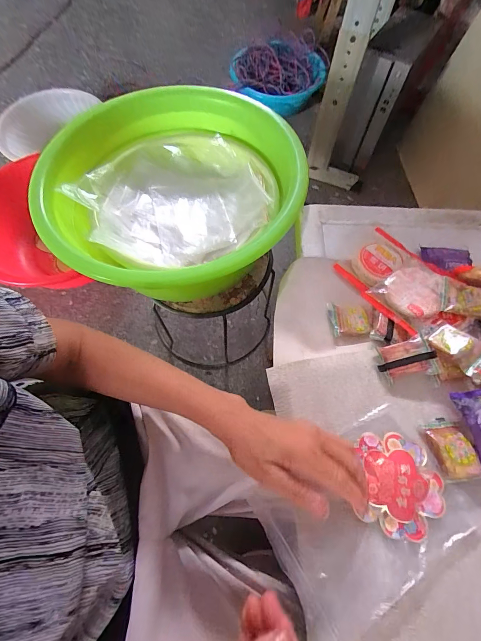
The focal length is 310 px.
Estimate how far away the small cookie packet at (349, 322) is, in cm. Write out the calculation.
Opposite edges: (328, 321), (371, 321)
True span: about 6.0 cm
Apparent span = 371 - 328 = 43 px
Depth = focal length * true span / apparent span = 310 * 6.0 / 43 = 43.3 cm
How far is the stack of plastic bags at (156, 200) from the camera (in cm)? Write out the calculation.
Opposite edges: (59, 189), (278, 189)
True span: about 43.3 cm
Apparent span = 278 - 59 = 219 px
Depth = focal length * true span / apparent span = 310 * 43.3 / 219 = 61.3 cm
